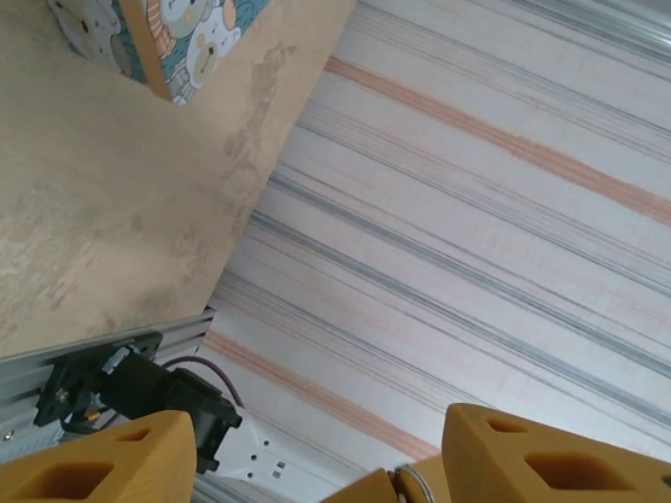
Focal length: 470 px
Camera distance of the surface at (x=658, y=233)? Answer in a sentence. The image puts the surface at (x=658, y=233) at a depth of 77.9 centimeters.
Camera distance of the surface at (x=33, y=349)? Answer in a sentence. The image puts the surface at (x=33, y=349) at a depth of 36.1 centimeters.
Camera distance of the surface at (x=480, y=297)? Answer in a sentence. The image puts the surface at (x=480, y=297) at a depth of 79.2 centimeters.
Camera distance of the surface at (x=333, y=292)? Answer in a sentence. The image puts the surface at (x=333, y=292) at a depth of 80.6 centimeters.
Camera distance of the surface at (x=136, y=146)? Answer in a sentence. The image puts the surface at (x=136, y=146) at a depth of 37.0 centimeters.
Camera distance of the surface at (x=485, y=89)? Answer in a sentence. The image puts the surface at (x=485, y=89) at a depth of 80.3 centimeters.
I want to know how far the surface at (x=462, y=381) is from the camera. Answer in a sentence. Seen from the camera, the surface at (x=462, y=381) lies at a depth of 79.0 centimeters.
